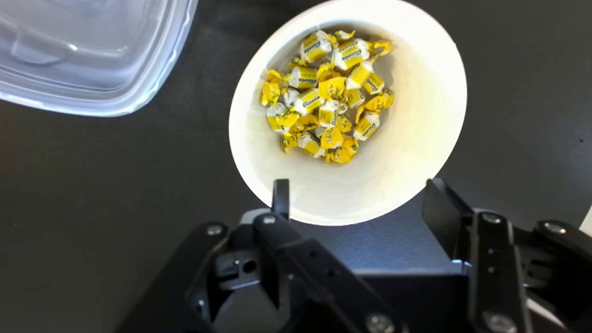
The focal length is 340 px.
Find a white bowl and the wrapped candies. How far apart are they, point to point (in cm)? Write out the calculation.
White bowl: at (421, 106), depth ≈ 26.1 cm
Wrapped candies: at (333, 88), depth ≈ 25.3 cm
Offset across the image ≈ 6.9 cm
Depth offset = 26.1 - 25.3 = 0.8 cm
Straight-line distance = sqrt(offset across the image^2 + depth offset^2) = sqrt(6.9^2 + 0.8^2) = 6.9 cm
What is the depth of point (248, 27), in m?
0.260
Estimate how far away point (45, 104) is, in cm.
23.1
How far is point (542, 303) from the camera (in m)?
0.115
